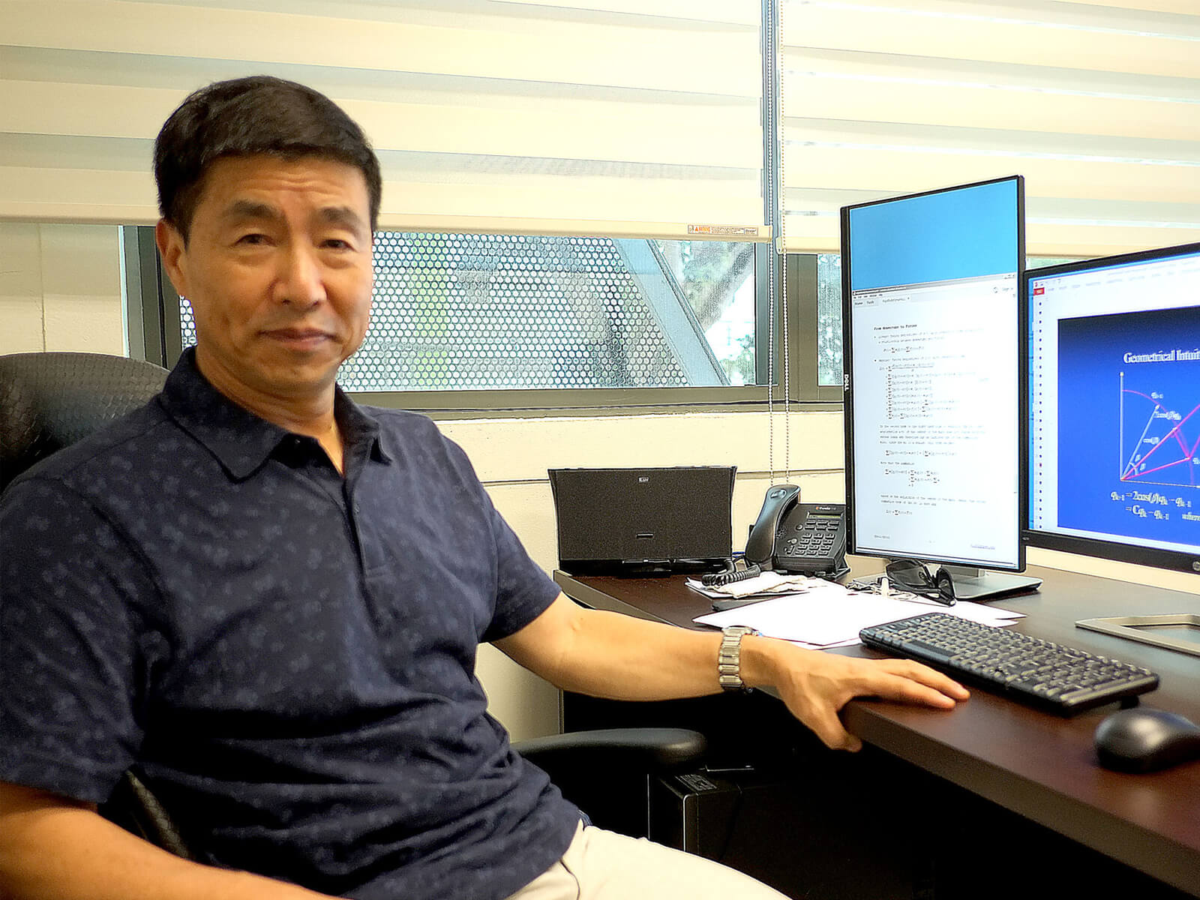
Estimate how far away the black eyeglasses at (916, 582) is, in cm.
157.0
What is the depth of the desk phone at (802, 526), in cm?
181.9
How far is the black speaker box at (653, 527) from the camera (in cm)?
182.4
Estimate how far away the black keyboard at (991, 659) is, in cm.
104.4
